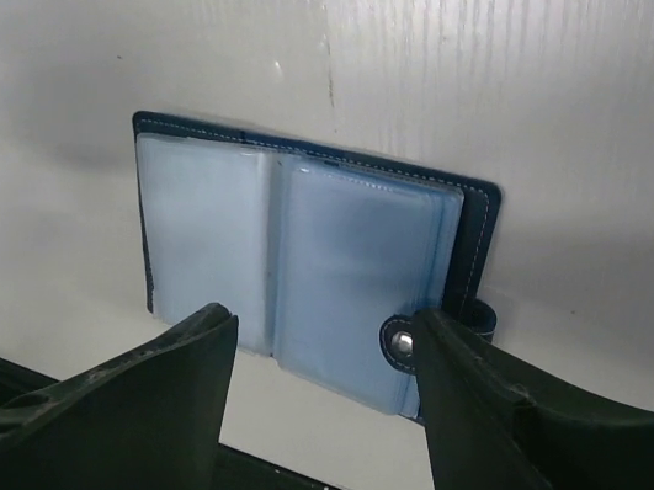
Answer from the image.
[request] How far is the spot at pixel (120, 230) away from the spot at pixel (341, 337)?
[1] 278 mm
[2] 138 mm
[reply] 2
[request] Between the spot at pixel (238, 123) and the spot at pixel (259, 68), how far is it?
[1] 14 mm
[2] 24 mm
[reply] 2
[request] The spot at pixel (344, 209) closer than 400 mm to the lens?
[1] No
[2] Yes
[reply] 2
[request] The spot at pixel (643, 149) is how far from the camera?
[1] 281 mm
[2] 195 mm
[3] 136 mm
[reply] 3
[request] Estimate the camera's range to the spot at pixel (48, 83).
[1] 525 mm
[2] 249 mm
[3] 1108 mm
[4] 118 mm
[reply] 2
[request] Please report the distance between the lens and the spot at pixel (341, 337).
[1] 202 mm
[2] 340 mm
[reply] 1
